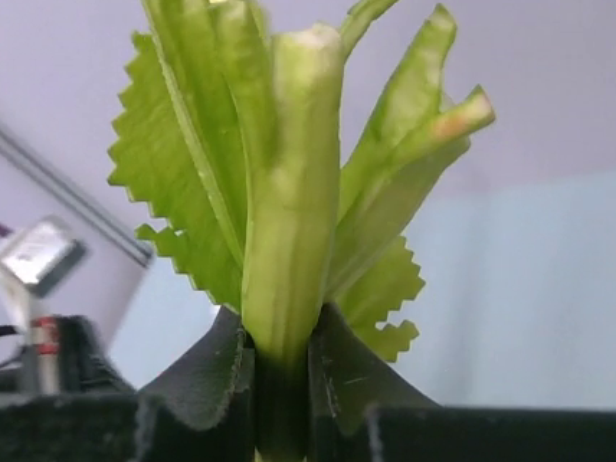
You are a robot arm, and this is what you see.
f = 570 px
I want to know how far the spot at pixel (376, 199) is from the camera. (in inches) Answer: 5.0 inches
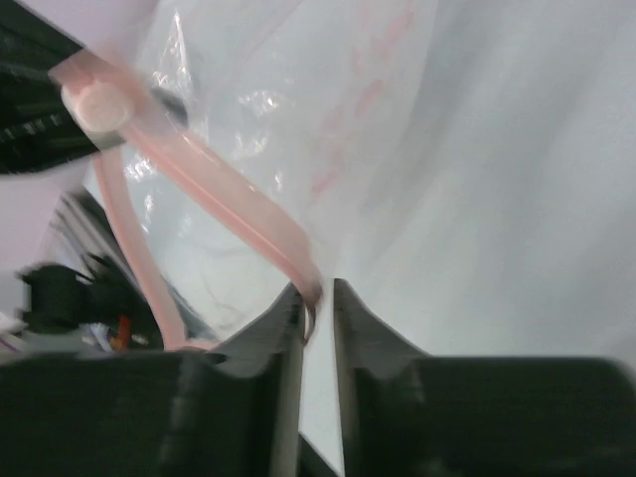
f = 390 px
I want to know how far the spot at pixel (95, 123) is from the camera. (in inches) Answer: 6.6 inches
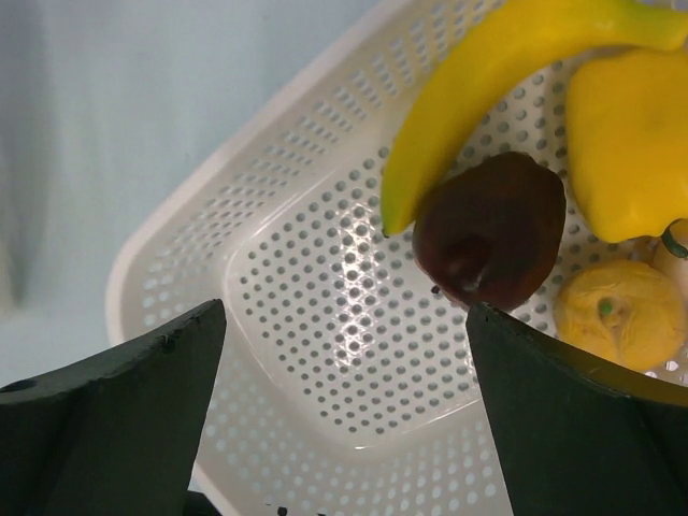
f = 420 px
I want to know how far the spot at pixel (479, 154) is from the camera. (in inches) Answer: 10.1 inches
